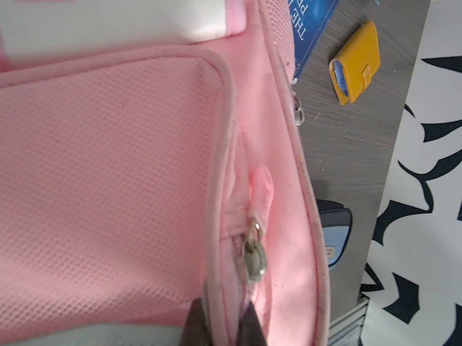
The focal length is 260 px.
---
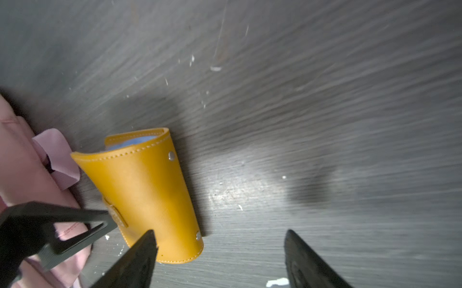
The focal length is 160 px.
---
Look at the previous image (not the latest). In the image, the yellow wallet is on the right.
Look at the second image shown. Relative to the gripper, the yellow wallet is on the left.
